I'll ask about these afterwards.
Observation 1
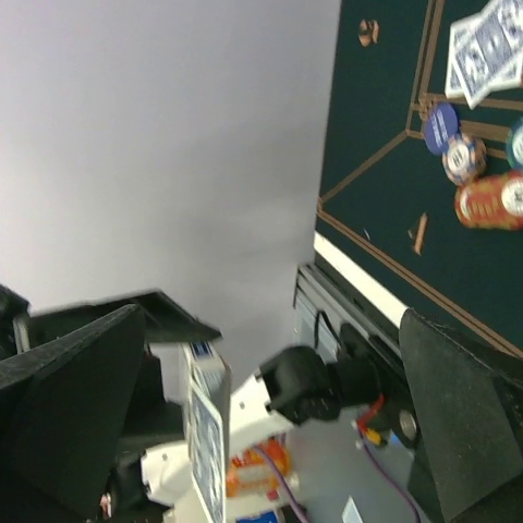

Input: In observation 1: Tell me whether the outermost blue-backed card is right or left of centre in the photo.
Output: right
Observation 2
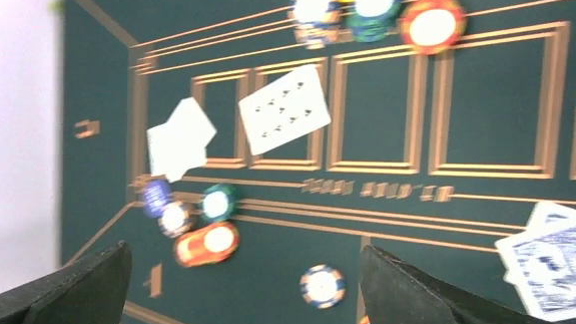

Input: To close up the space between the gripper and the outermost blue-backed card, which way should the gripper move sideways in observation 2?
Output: right
